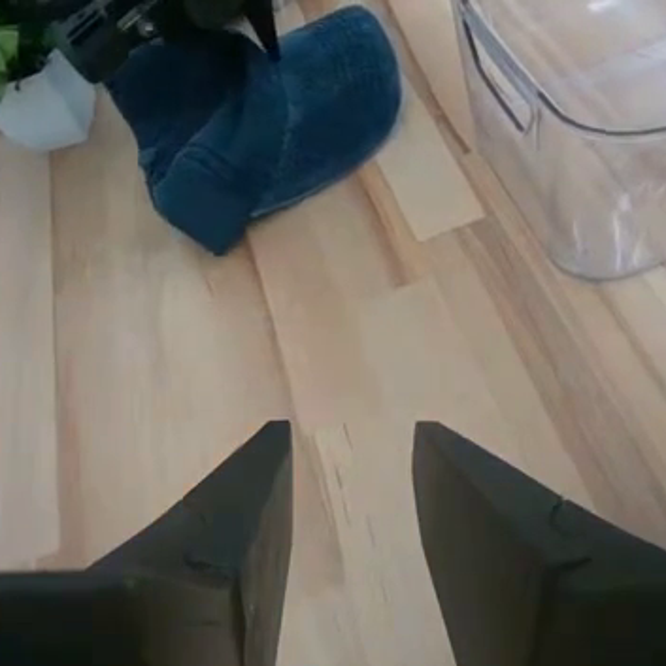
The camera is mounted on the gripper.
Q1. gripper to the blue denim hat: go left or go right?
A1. My answer: left.

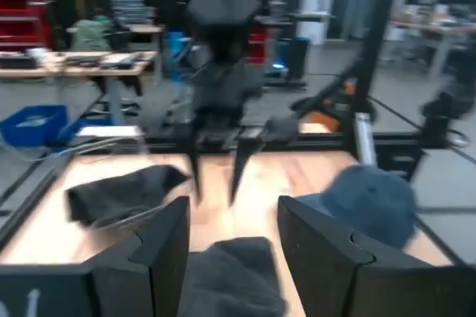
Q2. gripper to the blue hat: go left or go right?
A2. My answer: right.

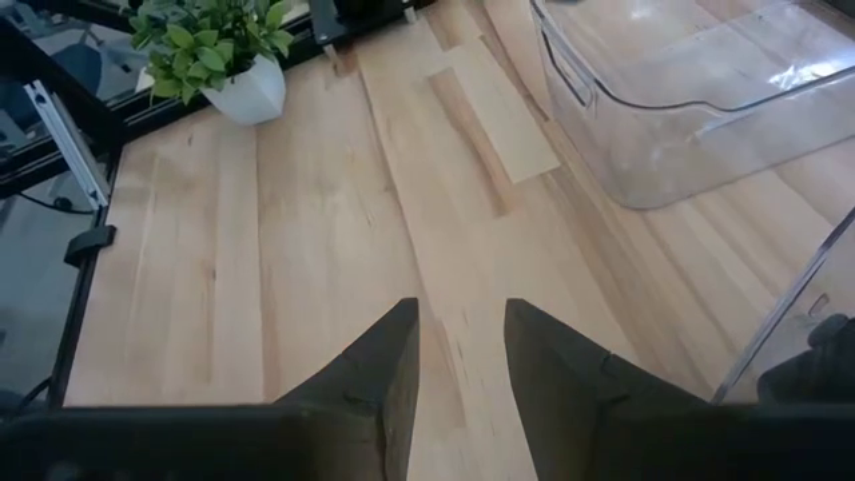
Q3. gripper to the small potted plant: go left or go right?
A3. My answer: left.

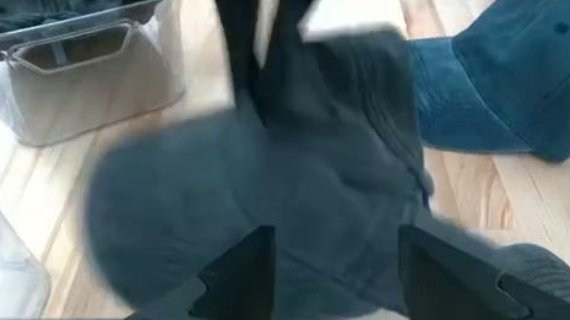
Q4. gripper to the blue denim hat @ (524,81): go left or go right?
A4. My answer: right.

